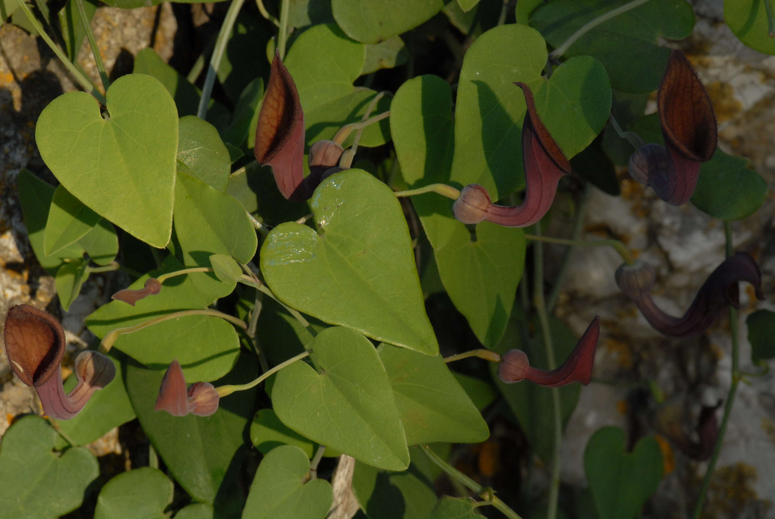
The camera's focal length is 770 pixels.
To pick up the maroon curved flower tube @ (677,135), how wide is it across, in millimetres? ~13 millimetres
